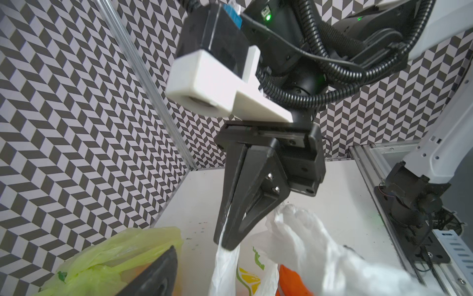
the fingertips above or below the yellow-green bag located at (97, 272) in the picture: above
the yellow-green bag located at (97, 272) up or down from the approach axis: down
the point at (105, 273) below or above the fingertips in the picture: below
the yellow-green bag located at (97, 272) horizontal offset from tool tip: left: 10 in
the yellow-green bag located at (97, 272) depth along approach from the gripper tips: 4 in
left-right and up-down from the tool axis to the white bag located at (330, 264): right: 2 in, down: 1 in
